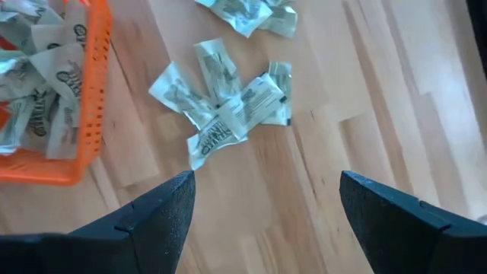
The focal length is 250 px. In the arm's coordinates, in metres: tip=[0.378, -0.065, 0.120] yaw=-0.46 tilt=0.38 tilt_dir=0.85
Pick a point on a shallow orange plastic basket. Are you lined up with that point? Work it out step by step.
Shallow orange plastic basket: pixel (26, 167)
Going straight down, the gripper lands at: (244, 157)
Error right in the image ≈ -0.158 m
Error up in the image ≈ -0.003 m
Image right, in the arm's axes = (cos(yaw), sin(yaw)) = (cos(-0.46), sin(-0.46)) = (0.896, -0.444)
Image up, in the arm's axes = (-sin(yaw), cos(yaw)) = (0.444, 0.896)
Move = error right × image right + error up × image up = -0.158 × (0.896, -0.444) + (-0.003) × (0.444, 0.896) = (-0.143, 0.067) m
Target = tip + move = (0.378, -0.065) + (-0.143, 0.067) = (0.235, 0.002) m
Distance to move = √((-0.143)² + 0.067²) = 0.158 m
Lined up (within 0.02 m)? 0.158 ≥ 0.02, so no
